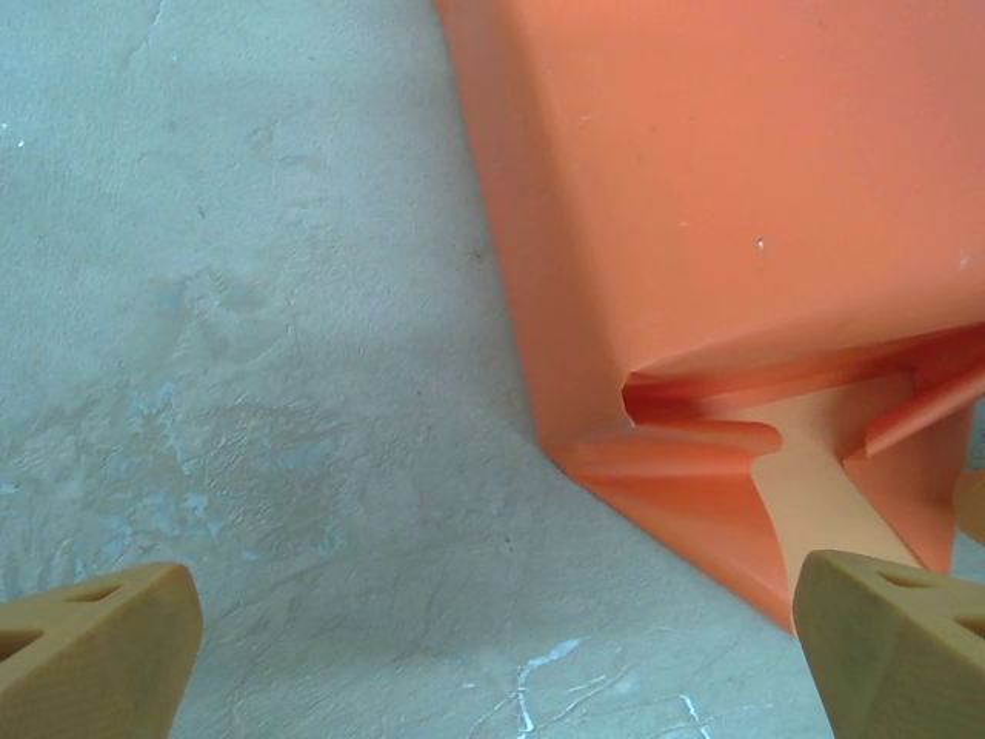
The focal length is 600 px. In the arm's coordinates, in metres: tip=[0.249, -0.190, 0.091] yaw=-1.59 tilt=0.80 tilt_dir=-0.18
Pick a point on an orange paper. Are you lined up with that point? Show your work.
Orange paper: pixel (733, 191)
Going straight down, the gripper lands at: (444, 578)
Offset right in the picture ≈ 0.051 m
Offset up in the picture ≈ 0.077 m
Picture right, in the arm's axes = (cos(yaw), sin(yaw)) = (cos(-1.59), sin(-1.59)) = (-0.019, -1.000)
Picture up, in the arm's axes = (-sin(yaw), cos(yaw)) = (1.000, -0.019)
Move = offset right · picture right + offset up · picture up = 0.051 · (-0.019, -1.000) + 0.077 · (1.000, -0.019) = (0.076, -0.052) m
Target = tip + move = (0.249, -0.190) + (0.076, -0.052) = (0.325, -0.242) m
Distance to move = √(0.076² + (-0.052)²) = 0.092 m
Lined up (within 0.02 m)? 0.092 ≥ 0.02, so no
